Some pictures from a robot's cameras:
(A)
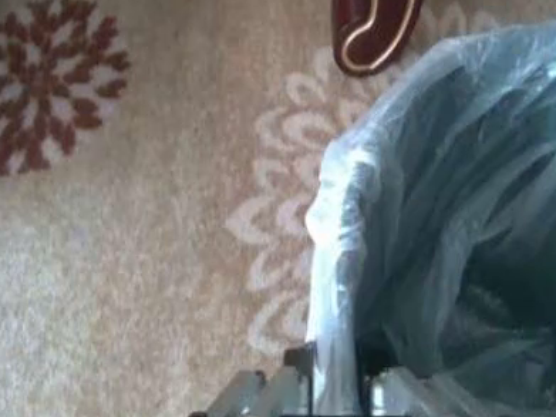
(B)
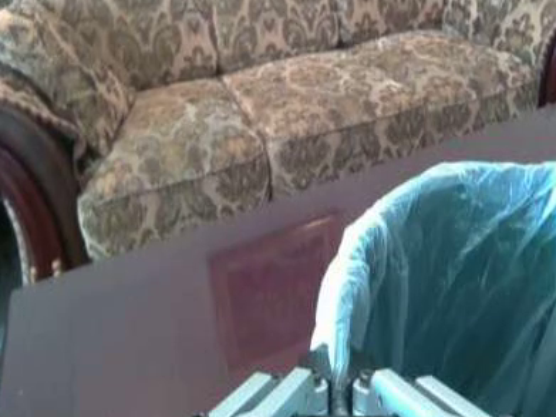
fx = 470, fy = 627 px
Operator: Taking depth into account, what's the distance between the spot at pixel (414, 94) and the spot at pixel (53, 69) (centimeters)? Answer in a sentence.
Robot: The Euclidean distance from the spot at pixel (414, 94) to the spot at pixel (53, 69) measures 111.6 cm.
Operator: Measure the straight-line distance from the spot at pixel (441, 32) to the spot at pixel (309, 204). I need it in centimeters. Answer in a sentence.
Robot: The distance from the spot at pixel (441, 32) to the spot at pixel (309, 204) is 136.7 cm.
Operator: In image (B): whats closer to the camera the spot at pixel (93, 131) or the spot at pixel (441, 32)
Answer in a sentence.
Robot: Of the spot at pixel (93, 131) and the spot at pixel (441, 32), nearest the camera position is the spot at pixel (93, 131).
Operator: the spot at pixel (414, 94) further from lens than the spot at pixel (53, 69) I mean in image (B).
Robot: Yes.
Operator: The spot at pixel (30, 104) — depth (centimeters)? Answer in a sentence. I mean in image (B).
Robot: Seen from the camera, the spot at pixel (30, 104) lies at a depth of 126.0 cm.
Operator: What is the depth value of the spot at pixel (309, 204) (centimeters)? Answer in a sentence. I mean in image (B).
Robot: The estimated depth of the spot at pixel (309, 204) from the camera is 100.9 cm.
